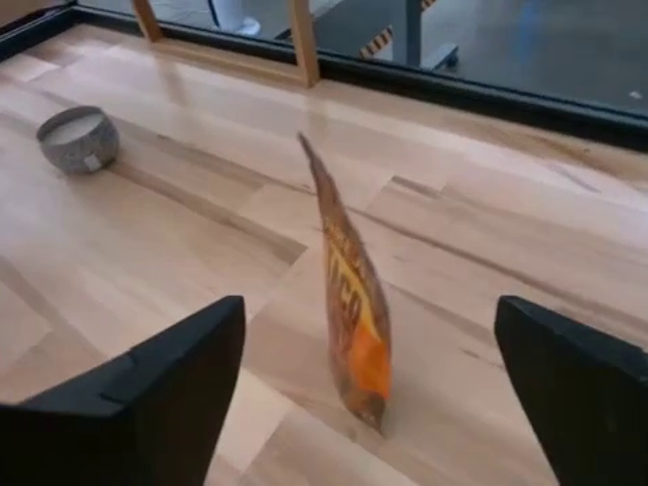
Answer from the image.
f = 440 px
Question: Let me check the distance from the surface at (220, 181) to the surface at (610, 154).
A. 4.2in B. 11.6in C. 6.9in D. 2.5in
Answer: B. 11.6in

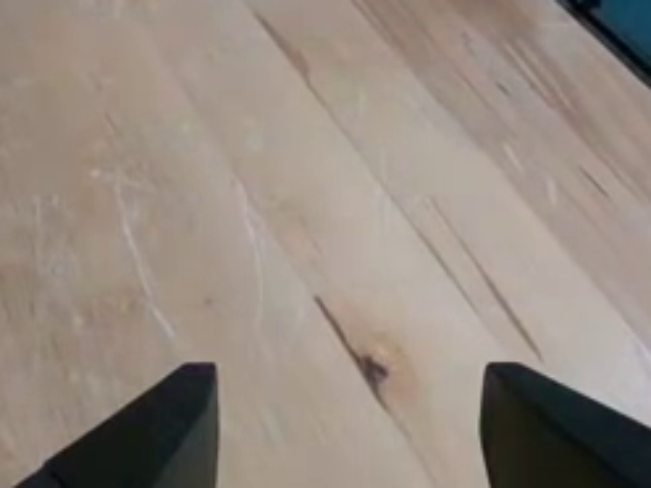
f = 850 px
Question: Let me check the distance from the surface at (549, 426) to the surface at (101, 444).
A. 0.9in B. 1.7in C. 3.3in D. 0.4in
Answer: B. 1.7in

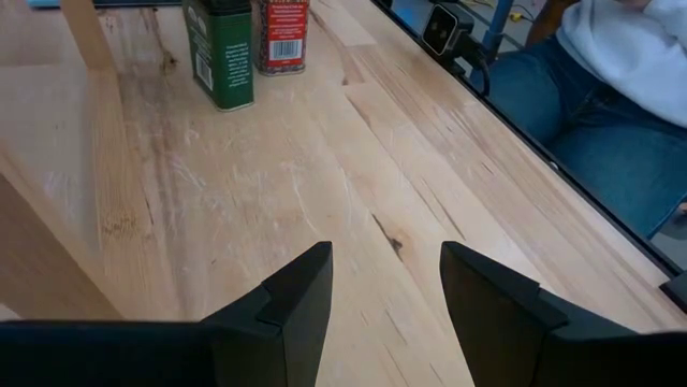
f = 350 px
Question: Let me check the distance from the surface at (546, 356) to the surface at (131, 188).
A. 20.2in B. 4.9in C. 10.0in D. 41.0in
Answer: C. 10.0in

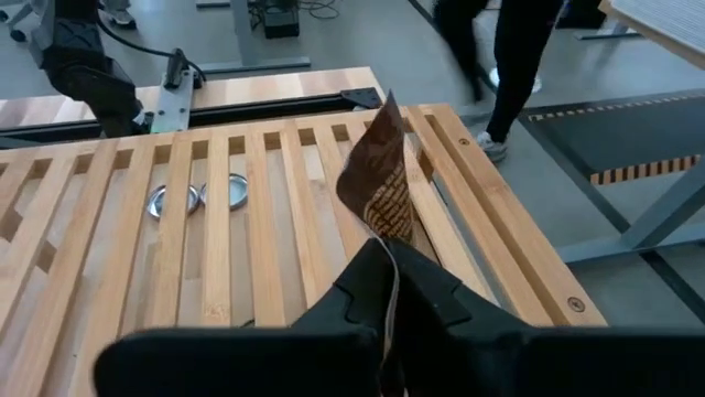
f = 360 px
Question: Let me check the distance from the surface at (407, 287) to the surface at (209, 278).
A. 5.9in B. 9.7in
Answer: A. 5.9in

